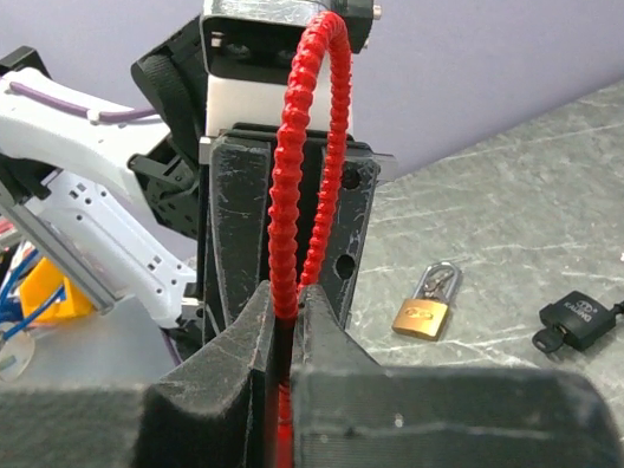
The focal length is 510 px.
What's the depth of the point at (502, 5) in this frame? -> about 74.3 cm
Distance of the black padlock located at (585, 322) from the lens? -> about 51.0 cm
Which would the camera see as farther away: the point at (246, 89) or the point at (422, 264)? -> the point at (422, 264)
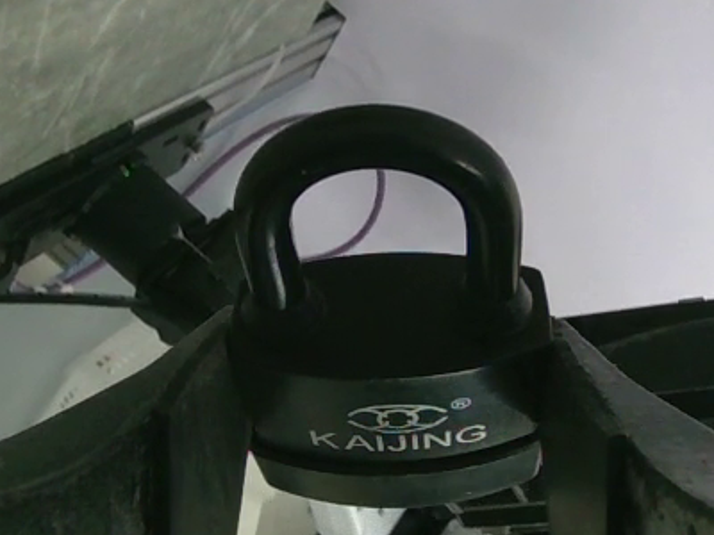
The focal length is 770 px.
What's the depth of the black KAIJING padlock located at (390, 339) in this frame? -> about 11.9 cm
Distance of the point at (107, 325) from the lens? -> about 79.8 cm
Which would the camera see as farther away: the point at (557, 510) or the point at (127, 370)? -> the point at (127, 370)
